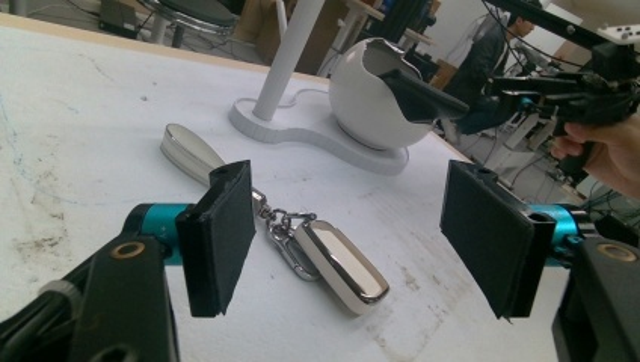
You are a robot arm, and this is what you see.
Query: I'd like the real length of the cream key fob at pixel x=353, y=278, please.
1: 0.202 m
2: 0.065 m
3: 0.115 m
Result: 2: 0.065 m
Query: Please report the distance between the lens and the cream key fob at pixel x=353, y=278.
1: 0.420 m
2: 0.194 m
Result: 2: 0.194 m
